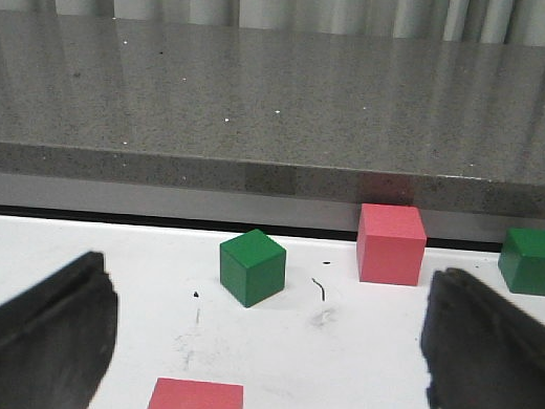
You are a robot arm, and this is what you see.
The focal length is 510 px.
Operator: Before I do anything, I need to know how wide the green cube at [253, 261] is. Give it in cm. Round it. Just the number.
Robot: 7
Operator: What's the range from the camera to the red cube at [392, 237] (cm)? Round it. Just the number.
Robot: 51
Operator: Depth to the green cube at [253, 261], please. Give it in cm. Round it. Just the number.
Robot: 48
